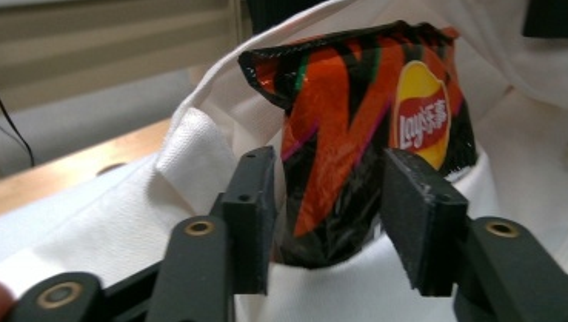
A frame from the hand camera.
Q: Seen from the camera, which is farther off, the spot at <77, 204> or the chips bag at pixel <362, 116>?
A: the spot at <77, 204>
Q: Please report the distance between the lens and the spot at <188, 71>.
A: 92.0 in
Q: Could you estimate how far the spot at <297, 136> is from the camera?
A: 5.3 in
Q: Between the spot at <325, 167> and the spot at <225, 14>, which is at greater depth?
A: the spot at <225, 14>
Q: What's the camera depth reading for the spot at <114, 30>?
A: 55.0 in
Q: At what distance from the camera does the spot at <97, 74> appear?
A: 56.2 in
